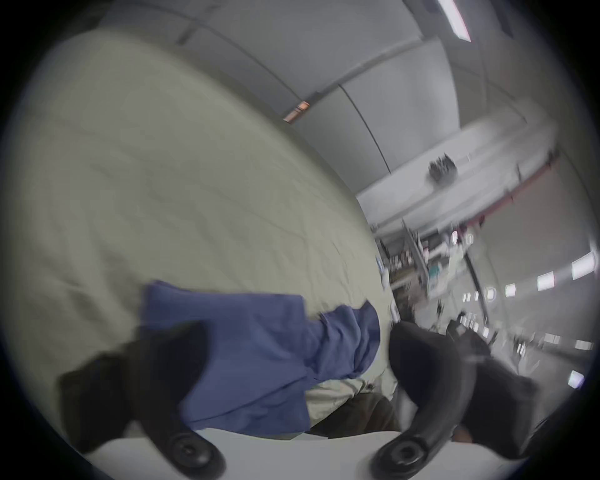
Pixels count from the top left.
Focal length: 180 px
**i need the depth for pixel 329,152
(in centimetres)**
146.4

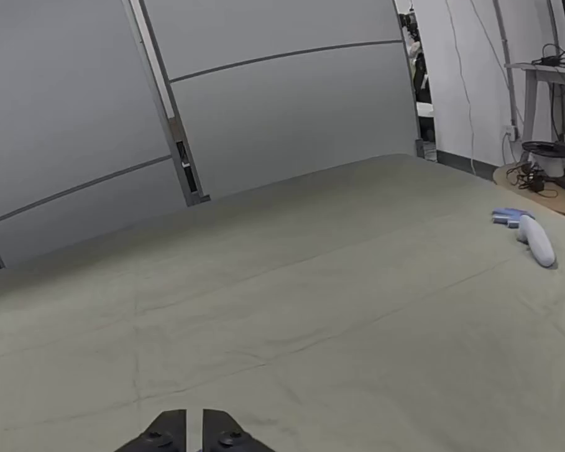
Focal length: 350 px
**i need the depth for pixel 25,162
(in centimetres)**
121.7

